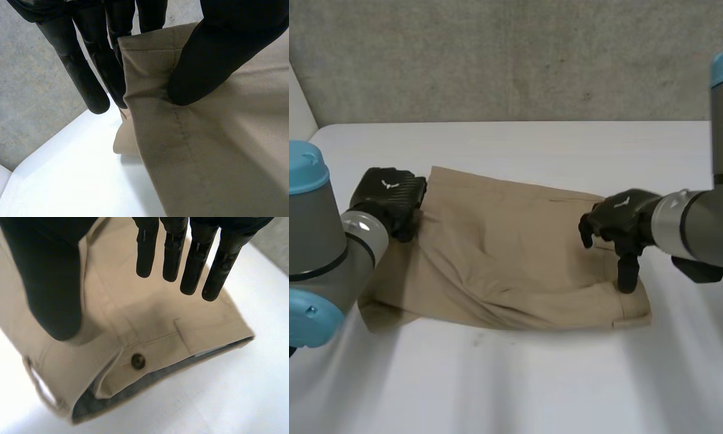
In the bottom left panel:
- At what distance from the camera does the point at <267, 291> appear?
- It's 47 cm away.
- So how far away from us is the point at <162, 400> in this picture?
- The depth is 22 cm.
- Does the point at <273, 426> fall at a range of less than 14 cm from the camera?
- Nope
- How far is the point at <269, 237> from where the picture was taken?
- The camera is 55 cm from the point at <269, 237>.
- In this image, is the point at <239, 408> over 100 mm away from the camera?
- Yep
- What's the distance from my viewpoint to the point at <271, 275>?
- About 52 cm from the camera.
